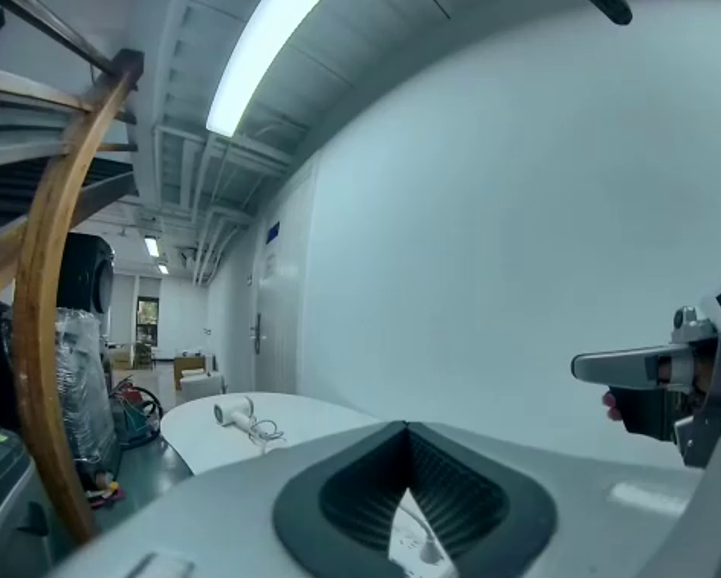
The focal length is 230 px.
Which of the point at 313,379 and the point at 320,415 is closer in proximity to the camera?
the point at 320,415

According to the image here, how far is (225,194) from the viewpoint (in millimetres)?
2281

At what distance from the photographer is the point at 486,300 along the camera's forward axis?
1.600ft

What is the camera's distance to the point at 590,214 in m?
0.32

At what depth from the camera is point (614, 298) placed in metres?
0.28

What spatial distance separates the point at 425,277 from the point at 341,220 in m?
0.54

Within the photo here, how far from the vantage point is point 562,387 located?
0.33m

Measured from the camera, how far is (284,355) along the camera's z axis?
4.405ft

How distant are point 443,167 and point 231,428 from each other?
101.1 cm

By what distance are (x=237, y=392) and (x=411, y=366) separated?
8.348 ft

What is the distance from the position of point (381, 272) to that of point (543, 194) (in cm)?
52.8

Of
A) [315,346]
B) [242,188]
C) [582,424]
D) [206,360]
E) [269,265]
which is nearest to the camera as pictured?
[582,424]

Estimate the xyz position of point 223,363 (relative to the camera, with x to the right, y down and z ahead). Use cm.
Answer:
(-208.0, 106.3, 322.6)

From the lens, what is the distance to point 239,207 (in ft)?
8.06

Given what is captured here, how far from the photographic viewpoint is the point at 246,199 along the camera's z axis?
7.571 feet

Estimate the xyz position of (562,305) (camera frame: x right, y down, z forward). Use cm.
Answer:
(40.1, 2.6, 35.4)

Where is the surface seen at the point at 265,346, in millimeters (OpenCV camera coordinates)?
(-726, 418, 1692)

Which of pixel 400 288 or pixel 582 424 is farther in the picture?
pixel 400 288

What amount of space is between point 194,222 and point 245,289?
122.5cm

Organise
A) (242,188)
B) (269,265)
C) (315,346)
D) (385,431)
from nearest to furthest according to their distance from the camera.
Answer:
(385,431), (315,346), (269,265), (242,188)

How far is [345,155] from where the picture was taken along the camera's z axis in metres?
1.10

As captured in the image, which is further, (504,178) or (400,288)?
(400,288)

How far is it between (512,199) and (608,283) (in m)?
0.29
